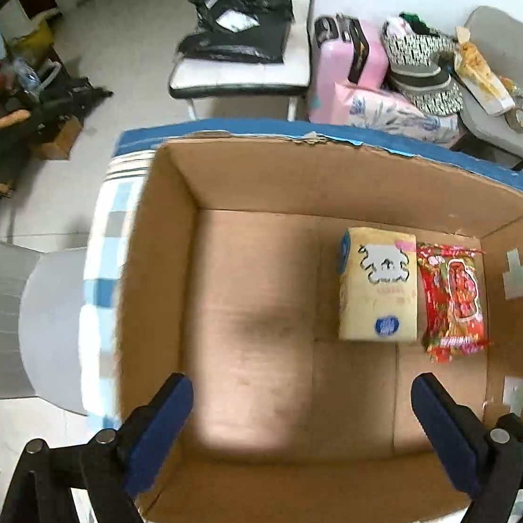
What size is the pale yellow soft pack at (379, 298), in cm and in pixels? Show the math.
Real size ≈ 9.3 cm
Edge pixels: (378, 341), (381, 229)
Size in the image = √((381 − 378)² + (341 − 229)²) = 112 px
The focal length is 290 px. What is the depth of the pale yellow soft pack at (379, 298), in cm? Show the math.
Distance from the camera = focal length × real size ÷ size in the image = 290 × 9.3 ÷ 112 = 24.1 cm
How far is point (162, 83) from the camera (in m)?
1.107
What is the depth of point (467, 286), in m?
0.248
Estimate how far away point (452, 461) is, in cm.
7.1
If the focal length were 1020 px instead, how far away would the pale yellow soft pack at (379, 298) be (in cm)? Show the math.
Distance from the camera = focal length × real size ÷ size in the image = 1020 × 9.3 ÷ 112 = 84.7 cm
